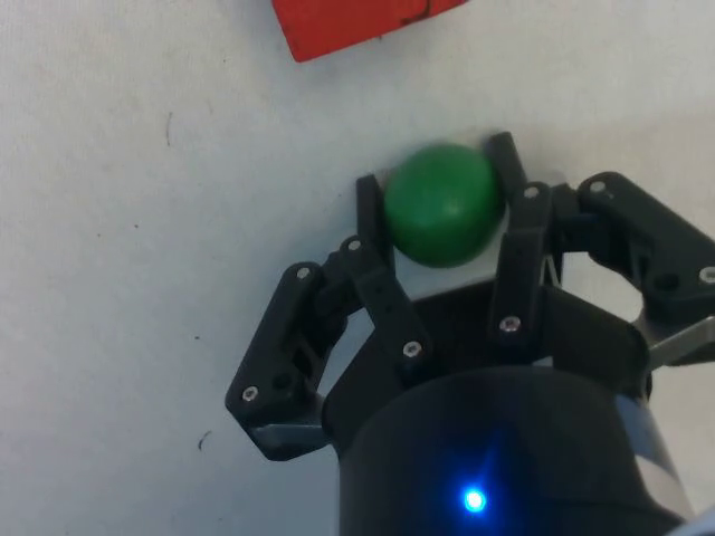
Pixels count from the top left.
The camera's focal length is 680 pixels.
Input: For this image, determine the depth of the red cube near column 358, row 19. Give it in centimetres. Leave out the unit.
Output: 17.4
Input: What distance separates the red cube near column 358, row 19 from the spot at column 58, row 439? Give it in centimetres. Leave out the unit.
Output: 27.2
Input: Estimate the true distance between the spot at column 696, row 398 and the spot at column 631, row 156. Give it in centimetres. Leave out the unit.
Output: 15.1
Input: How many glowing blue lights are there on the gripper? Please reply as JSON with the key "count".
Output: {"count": 1}
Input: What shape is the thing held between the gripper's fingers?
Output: Round, like a ball
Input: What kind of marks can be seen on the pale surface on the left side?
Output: Small dark specks and short squiggly lines
Input: How much extra distance from the camera does the spot at column 696, row 398 have compared with the spot at column 266, row 247? Give it in centimetres. Leave out the unit.
Output: 6.6
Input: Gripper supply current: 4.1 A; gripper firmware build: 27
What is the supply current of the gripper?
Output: The gripper's supply current is 4.1 A.
